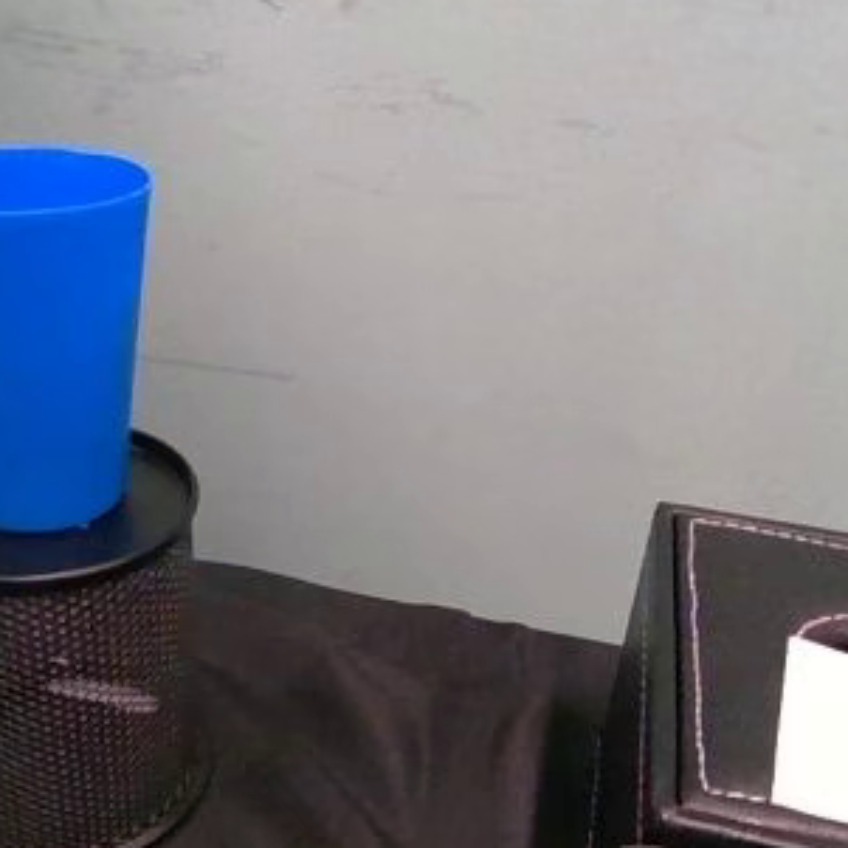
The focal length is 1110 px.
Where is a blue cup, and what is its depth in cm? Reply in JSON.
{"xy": [15, 240], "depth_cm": 22.8}
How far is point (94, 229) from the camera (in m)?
0.234
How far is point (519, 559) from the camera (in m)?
0.749
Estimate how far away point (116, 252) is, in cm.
24.3
